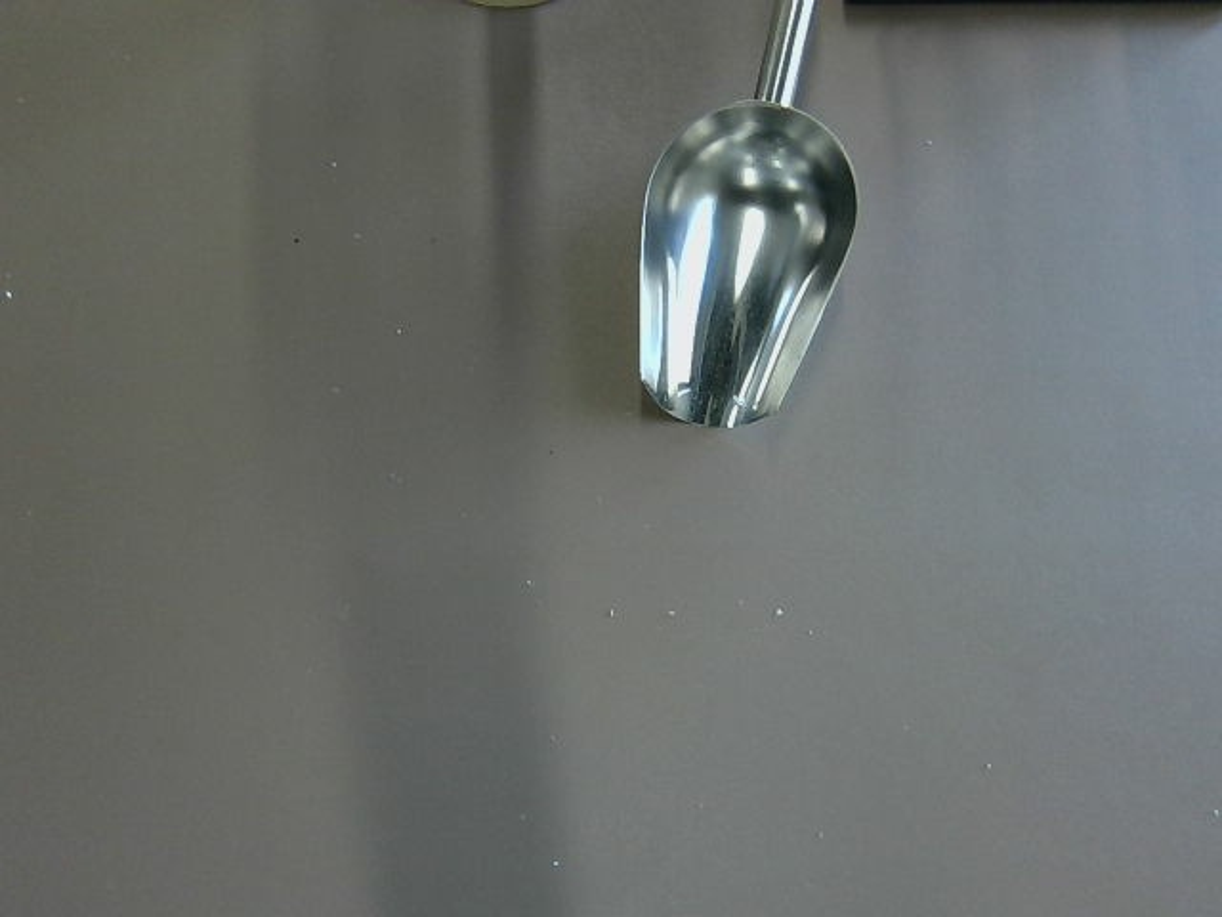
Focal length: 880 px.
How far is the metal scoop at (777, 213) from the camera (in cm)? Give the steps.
Physical size ≈ 9.5 cm
Endpoints: (644, 210), (854, 216)
Size in pixels = √((854 − 644)² + (216 − 210)²) = 210 px
Distance = focal length × physical size ÷ size in pixels = 880 × 9.5 ÷ 210 = 39.8 cm
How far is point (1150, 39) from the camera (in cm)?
43.9
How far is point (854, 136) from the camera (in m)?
0.441
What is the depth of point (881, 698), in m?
0.420
